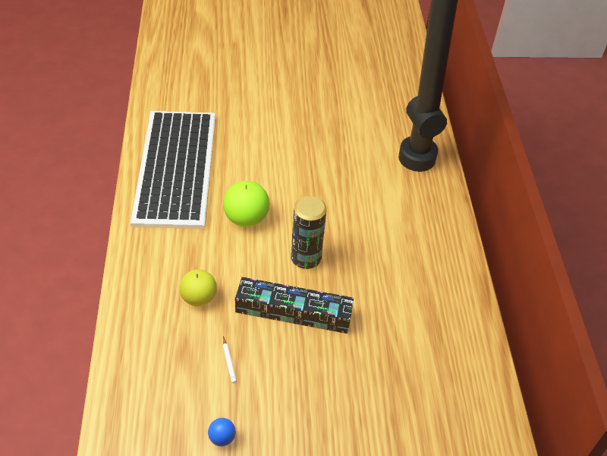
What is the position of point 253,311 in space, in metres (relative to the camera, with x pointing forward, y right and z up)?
(1.271, -0.080, -0.136)

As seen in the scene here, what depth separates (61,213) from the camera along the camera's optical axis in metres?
2.37

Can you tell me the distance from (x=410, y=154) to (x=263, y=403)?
579 mm

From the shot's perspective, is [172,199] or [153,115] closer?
[172,199]

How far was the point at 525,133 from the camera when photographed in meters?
2.71

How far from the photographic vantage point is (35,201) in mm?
2393

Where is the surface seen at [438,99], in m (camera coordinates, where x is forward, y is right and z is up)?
(1.408, 0.243, 0.230)

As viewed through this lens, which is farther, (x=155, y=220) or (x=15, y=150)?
(x=15, y=150)

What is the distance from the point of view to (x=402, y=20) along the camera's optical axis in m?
1.86

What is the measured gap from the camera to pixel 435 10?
4.155 feet

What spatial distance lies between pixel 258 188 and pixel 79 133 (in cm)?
141.6

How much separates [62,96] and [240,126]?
4.461 feet

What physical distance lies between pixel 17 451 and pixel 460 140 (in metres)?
1.26

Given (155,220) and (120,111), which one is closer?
(155,220)

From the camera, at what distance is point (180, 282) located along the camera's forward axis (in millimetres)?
1268

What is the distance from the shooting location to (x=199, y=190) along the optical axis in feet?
4.71

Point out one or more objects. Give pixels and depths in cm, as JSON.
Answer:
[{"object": "ball", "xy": [221, 432], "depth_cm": 110.4}, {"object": "box", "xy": [294, 305], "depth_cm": 125.0}, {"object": "pen", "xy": [229, 361], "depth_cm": 121.4}, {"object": "can", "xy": [308, 232], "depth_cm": 127.2}]

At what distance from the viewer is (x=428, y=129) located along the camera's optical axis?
144.3 centimetres
